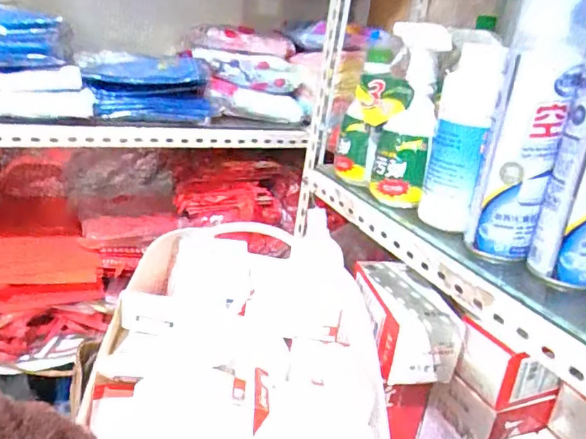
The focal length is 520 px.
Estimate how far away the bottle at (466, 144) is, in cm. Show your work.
Edge pixels: (481, 31), (442, 231)
Actual size ≈ 21.2 cm
Size in the image = √((481 − 442)² + (231 − 31)²) = 204 px
Distance = focal length × actual size / size in the image = 520 × 21.2 / 204 = 54.0 cm
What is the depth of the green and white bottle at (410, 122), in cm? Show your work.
Edge pixels: (425, 23), (395, 208)
Actual size ≈ 22.1 cm
Size in the image = √((425 − 395)² + (208 − 23)²) = 187 px
Distance = focal length × actual size / size in the image = 520 × 22.1 / 187 = 61.5 cm
